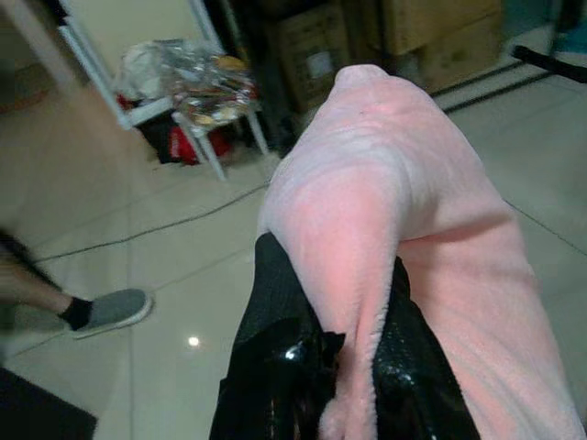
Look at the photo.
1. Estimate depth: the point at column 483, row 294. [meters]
0.109 metres
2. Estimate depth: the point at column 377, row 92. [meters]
0.168 metres
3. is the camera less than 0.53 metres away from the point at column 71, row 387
no
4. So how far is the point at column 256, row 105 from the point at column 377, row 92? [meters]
1.256 metres
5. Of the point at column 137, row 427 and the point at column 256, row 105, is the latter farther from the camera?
yes
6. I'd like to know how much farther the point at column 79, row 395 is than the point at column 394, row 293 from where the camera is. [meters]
0.924 metres
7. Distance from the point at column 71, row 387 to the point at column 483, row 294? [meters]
1.196 metres
